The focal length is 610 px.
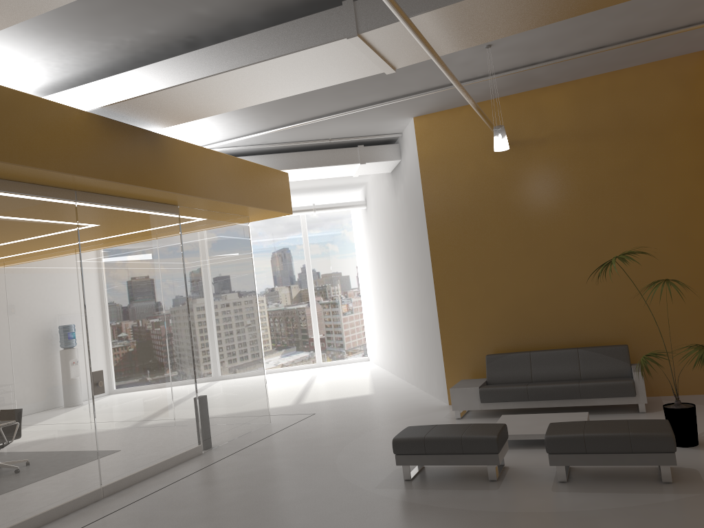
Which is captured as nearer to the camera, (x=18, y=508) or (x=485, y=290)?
(x=18, y=508)

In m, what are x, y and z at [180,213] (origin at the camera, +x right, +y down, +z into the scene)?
(-2.30, -0.68, 8.19)

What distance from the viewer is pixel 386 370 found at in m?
14.7

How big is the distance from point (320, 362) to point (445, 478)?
11548 mm

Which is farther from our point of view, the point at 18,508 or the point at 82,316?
the point at 82,316

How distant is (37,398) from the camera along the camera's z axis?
230 inches

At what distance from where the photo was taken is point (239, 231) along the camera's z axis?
9.46m

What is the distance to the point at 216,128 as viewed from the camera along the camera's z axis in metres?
9.00

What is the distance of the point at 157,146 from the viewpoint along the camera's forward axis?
7.17 m

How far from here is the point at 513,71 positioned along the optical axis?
7.90 m

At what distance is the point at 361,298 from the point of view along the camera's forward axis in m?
17.4

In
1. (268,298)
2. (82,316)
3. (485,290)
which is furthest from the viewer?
(268,298)

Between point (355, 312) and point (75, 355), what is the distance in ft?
37.6

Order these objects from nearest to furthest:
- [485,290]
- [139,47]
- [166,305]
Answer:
1. [139,47]
2. [166,305]
3. [485,290]

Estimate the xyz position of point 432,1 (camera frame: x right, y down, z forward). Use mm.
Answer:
(658, -2142, 4967)

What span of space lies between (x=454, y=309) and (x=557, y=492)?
4460mm

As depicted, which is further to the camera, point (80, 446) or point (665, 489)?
point (80, 446)

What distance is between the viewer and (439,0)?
4.94 metres

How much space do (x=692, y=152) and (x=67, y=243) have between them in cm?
780

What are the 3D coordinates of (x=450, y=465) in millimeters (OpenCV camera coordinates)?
(906, 1847, 5599)

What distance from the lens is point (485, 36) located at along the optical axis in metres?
5.62

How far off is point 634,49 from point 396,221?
203 inches

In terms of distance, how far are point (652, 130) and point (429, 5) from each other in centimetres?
478
